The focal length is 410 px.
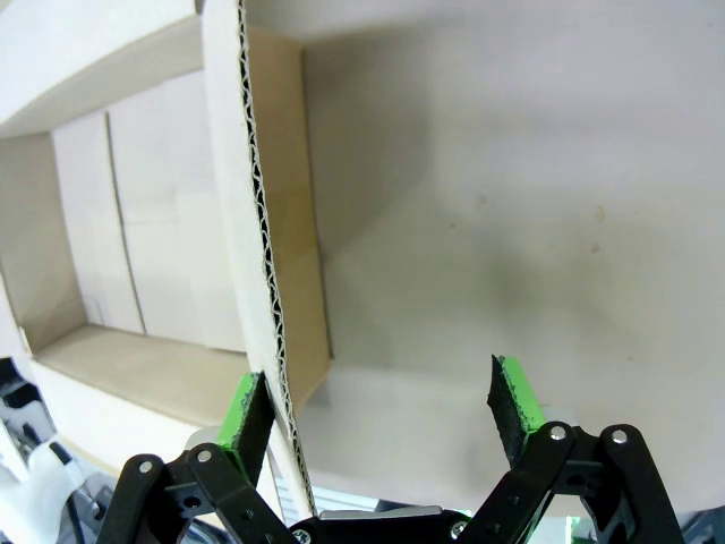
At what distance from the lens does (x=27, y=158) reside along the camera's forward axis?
0.35 metres

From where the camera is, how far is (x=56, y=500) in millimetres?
481

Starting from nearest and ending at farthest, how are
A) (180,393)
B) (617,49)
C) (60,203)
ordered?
(617,49) → (180,393) → (60,203)

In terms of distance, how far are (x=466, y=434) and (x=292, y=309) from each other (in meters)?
0.17

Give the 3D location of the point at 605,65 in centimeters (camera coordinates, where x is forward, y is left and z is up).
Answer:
(20.0, -14.7, 13.2)

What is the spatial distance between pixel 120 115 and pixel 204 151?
0.13 metres

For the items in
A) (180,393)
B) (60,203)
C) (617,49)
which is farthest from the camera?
(60,203)

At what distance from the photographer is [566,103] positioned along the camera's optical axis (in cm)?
21.7

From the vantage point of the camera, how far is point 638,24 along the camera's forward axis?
182mm

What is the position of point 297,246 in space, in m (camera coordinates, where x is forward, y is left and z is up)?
(0.273, 0.048, 0.022)

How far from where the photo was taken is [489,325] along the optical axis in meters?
0.28

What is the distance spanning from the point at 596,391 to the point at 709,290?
0.368ft

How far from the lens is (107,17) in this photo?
17.9cm

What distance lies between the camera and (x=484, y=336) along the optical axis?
0.920ft

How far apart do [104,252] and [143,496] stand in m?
0.41

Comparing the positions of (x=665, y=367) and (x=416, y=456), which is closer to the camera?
(x=665, y=367)

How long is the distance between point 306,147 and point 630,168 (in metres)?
0.22

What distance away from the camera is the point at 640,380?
248mm

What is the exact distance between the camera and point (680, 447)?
9.70 inches

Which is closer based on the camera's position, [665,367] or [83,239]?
[665,367]

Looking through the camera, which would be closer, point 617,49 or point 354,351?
point 617,49

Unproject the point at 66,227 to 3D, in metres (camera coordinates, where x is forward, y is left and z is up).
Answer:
(0.413, 0.378, 0.065)

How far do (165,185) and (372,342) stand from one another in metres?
0.23
